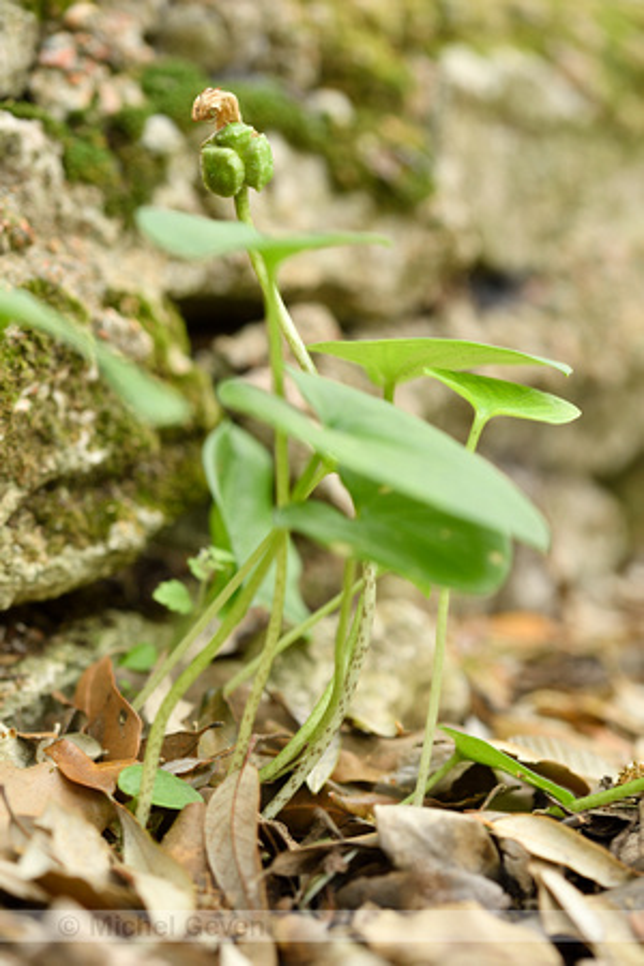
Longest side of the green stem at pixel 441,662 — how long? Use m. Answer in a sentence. The estimate for the length of the green stem at pixel 441,662 is 0.087 metres.
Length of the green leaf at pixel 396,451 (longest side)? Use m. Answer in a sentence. End to end, the green leaf at pixel 396,451 spans about 0.063 metres.
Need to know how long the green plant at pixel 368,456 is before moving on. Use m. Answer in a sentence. The overall length of the green plant at pixel 368,456 works out to 0.140 metres.
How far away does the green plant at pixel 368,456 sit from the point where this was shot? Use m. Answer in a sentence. The camera sees the green plant at pixel 368,456 at a depth of 0.218 metres.
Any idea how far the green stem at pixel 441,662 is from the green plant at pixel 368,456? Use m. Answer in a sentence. Measured point to point, the green stem at pixel 441,662 and the green plant at pixel 368,456 are 0.075 metres apart.
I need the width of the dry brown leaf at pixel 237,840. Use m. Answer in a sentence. The estimated width of the dry brown leaf at pixel 237,840 is 0.010 metres.
